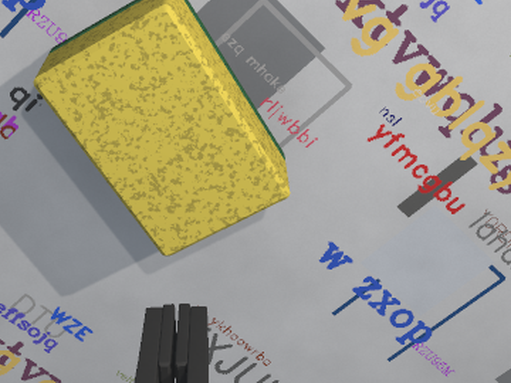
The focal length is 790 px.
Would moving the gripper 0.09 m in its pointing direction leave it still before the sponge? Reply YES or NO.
YES
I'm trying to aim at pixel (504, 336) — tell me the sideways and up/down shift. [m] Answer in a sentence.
Move the gripper 0.140 m right and 0.148 m down.
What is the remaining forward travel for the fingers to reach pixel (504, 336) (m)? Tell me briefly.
0.158 m.
